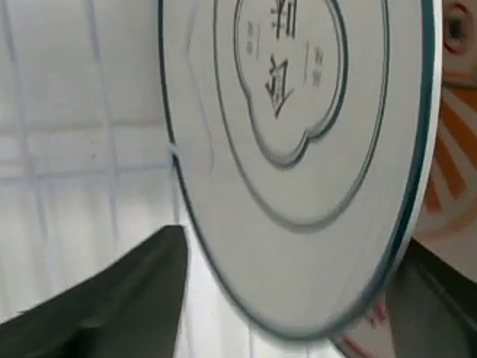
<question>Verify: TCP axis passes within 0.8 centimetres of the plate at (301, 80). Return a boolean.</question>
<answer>false</answer>
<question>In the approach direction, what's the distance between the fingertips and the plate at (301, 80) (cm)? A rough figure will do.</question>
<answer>Estimated 4 centimetres.</answer>
